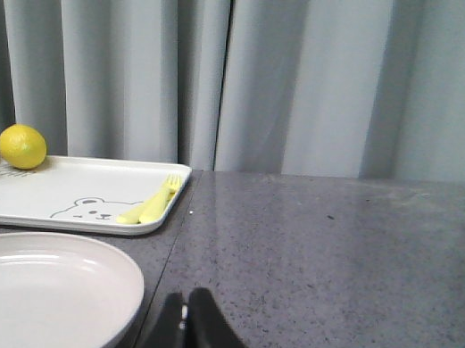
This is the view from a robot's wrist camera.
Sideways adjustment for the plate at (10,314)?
left 0.126 meters
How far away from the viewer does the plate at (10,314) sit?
0.309 meters
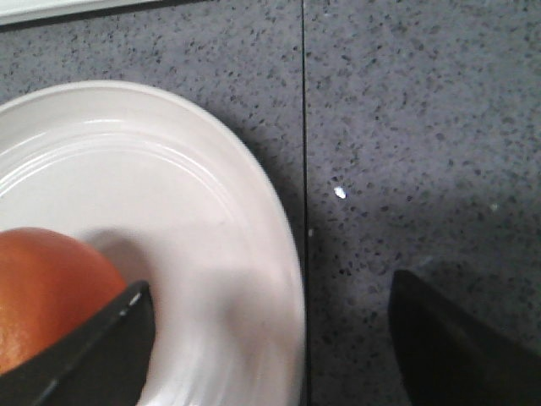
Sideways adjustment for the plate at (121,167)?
left 0.068 meters
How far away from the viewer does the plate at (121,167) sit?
0.184 meters
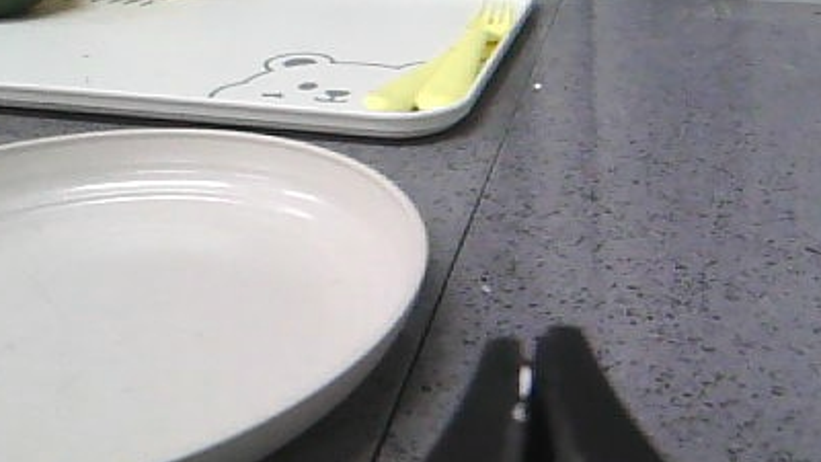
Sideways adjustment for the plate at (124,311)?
left 0.125 meters
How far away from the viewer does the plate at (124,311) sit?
0.307 meters
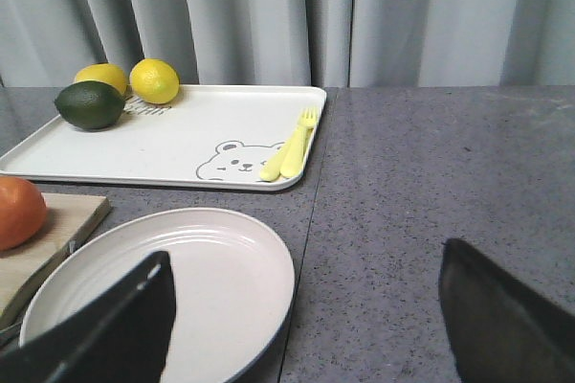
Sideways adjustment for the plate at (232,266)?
left 0.065 meters
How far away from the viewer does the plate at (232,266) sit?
0.407 meters
